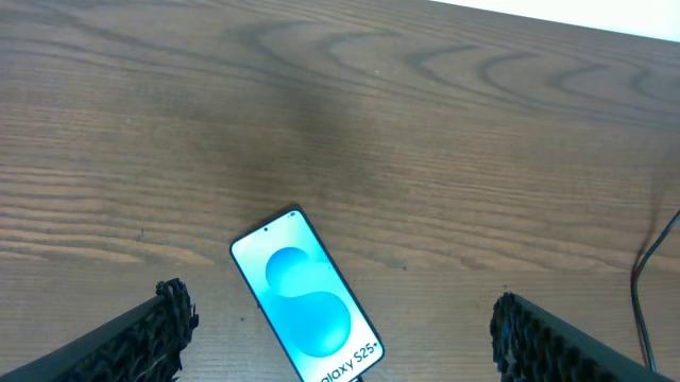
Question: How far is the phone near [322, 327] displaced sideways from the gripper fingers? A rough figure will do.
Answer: 17 millimeters to the left

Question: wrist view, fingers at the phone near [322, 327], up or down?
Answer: down

